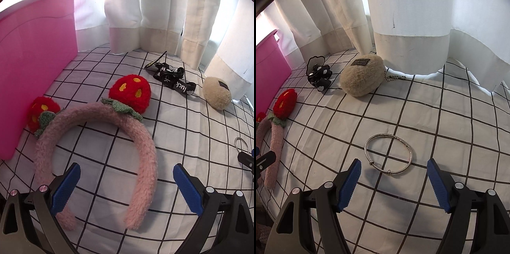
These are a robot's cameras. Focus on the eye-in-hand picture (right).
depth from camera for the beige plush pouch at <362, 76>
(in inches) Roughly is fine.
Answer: 6in
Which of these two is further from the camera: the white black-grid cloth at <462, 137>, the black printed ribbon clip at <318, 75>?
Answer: the black printed ribbon clip
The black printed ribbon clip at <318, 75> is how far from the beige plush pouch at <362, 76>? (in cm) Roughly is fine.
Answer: 11cm
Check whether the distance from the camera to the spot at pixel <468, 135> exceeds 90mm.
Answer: yes
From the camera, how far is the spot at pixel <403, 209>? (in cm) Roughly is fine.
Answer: 10cm
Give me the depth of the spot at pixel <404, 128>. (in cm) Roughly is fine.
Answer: 14cm
